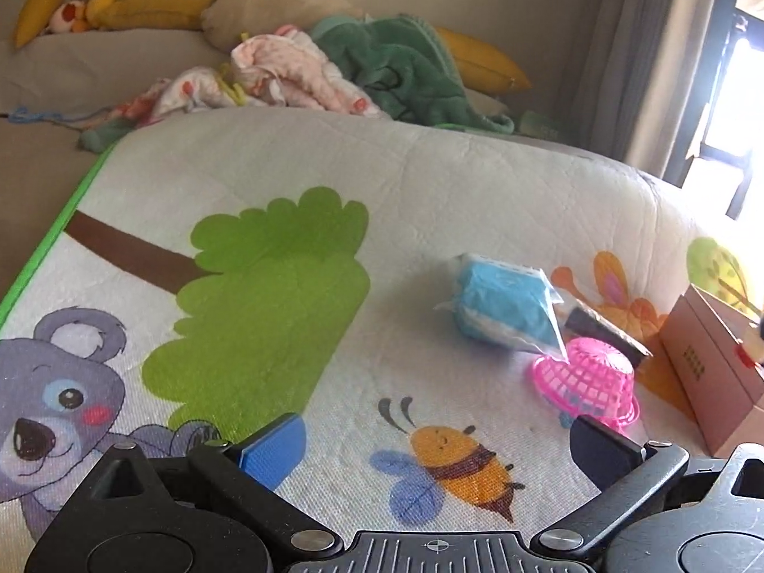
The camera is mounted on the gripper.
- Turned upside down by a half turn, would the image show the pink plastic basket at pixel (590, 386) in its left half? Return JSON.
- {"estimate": "yes"}
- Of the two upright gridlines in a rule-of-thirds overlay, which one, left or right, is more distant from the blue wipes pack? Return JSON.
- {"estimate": "left"}
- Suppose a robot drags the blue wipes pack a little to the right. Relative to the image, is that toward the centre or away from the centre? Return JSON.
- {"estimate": "away from the centre"}
